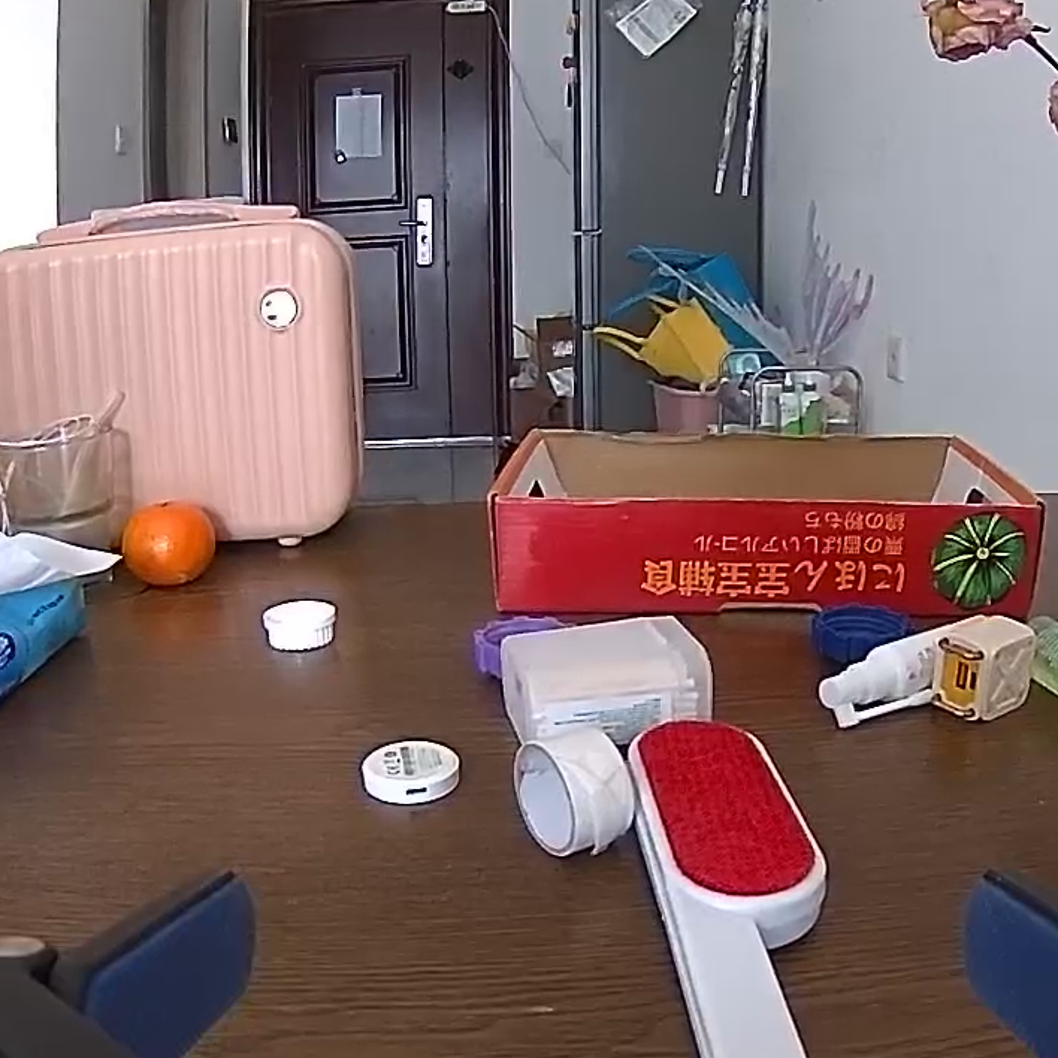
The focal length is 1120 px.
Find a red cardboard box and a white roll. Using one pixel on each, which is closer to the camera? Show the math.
Red cardboard box: pixel (605, 522), depth ≈ 63.5 cm
White roll: pixel (573, 779), depth ≈ 38.8 cm
Compare the depths: 38.8 < 63.5
Closer to the camera: white roll
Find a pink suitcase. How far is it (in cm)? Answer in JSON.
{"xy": [215, 313], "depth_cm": 72.3}
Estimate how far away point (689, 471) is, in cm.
85.0
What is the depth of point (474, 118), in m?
4.647
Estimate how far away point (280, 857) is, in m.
0.402
